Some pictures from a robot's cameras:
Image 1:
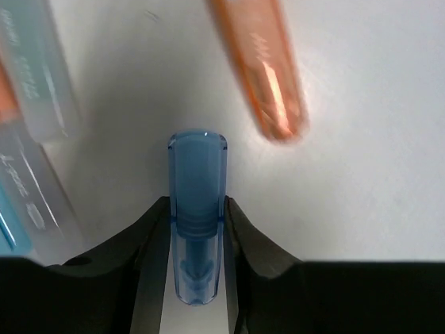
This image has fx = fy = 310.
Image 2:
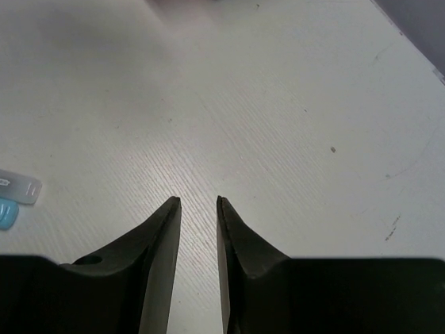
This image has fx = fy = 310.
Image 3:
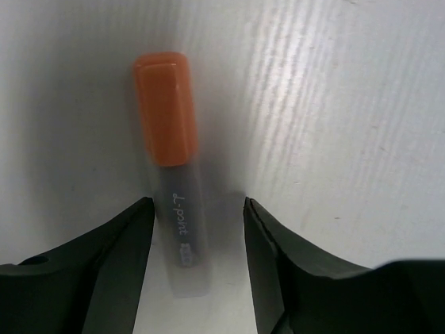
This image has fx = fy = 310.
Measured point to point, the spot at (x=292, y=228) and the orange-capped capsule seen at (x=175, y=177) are 0.067 m apart.
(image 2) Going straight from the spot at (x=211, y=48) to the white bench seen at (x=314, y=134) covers 0.156 m.
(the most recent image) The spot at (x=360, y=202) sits 0.160 m from the camera.
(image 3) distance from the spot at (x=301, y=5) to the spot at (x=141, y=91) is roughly 0.075 m
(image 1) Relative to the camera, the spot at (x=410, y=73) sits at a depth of 0.149 m.
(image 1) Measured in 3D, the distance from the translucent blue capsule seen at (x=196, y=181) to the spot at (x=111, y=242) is 0.055 m.
